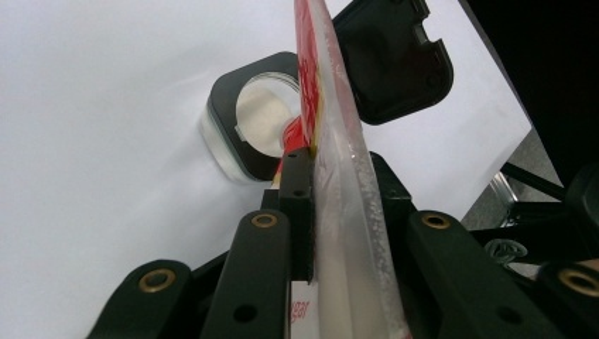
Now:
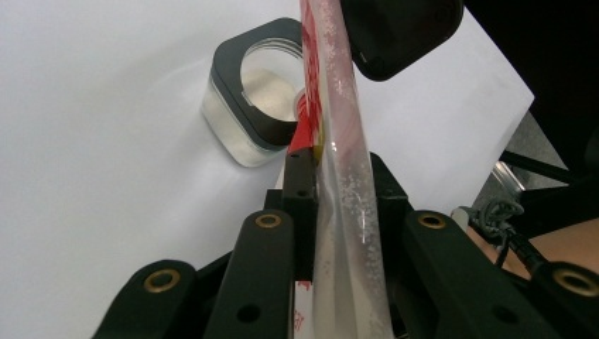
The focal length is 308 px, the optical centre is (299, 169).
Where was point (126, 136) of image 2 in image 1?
[124, 145]
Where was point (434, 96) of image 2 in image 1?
[430, 121]
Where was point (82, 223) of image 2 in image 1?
[77, 226]
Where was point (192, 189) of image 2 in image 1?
[184, 200]
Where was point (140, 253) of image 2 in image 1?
[130, 257]
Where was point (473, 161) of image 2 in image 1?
[460, 188]
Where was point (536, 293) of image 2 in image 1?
on the gripper
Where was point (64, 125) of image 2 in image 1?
[65, 131]
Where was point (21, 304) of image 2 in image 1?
[17, 298]
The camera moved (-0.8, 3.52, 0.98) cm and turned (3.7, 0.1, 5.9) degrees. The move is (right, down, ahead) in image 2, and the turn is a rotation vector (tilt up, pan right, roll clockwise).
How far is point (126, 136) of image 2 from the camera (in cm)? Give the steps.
Match in image 1: (124, 145)
Lens distortion: small
Without the rotation = (124, 145) rotated by (-3.7, -0.1, -5.9) degrees = (123, 183)
Disparity in y = 183 - 136 = 47 px
Pixels from centre = 183 - 169 = 14 px
Depth = (focal length × move down - pixels from centre × move ahead) / disparity = (308 × 3.52 - 14 × 0.98) / 47 = (1084.16 - 13.72) / 47 = 1070.44 / 47 = 22.8 cm
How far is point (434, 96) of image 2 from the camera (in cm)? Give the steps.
Match in image 1: (430, 121)
Lens distortion: small
Without the rotation = (430, 121) rotated by (-3.7, -0.1, -5.9) degrees = (424, 128)
Disparity in y = 128 - 96 = 32 px
Pixels from centre = 128 - 169 = -41 px
Depth = (focal length × move down - pixels from centre × move ahead) / disparity = (308 × 3.52 - (-41) × 0.98) / 32 = (1084.16 - (-40.18)) / 32 = 1124.34 / 32 = 35.1 cm
